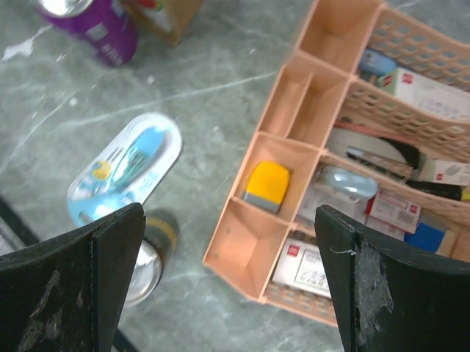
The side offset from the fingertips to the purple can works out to 4.7 inches to the left.
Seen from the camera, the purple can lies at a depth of 9.8 inches.
